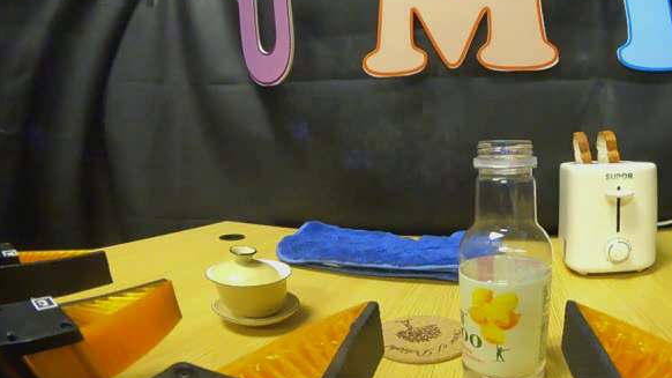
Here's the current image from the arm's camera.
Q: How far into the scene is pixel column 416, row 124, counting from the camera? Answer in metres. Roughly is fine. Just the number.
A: 0.65
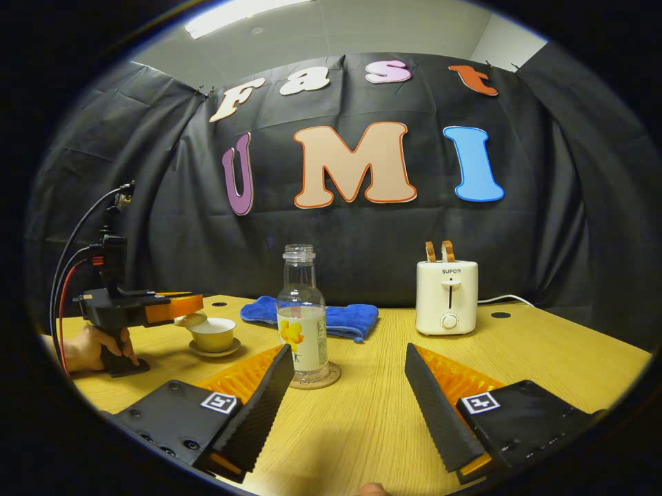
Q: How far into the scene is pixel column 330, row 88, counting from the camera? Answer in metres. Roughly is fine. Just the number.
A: 0.64
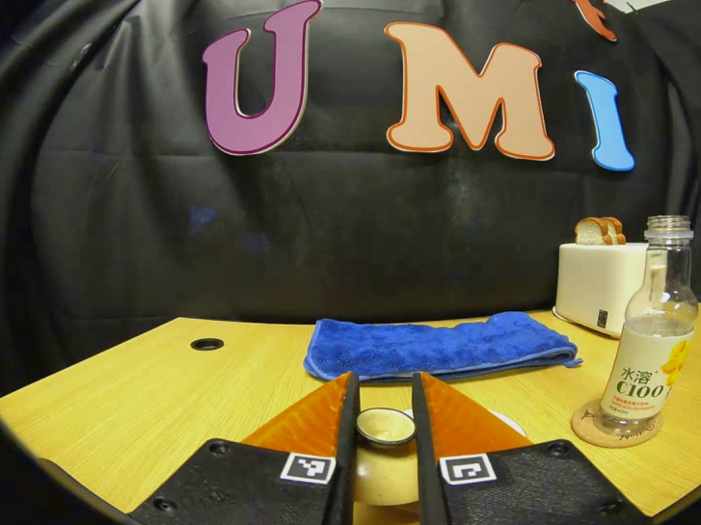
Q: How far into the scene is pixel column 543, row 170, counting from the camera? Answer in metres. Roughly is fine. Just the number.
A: 0.48
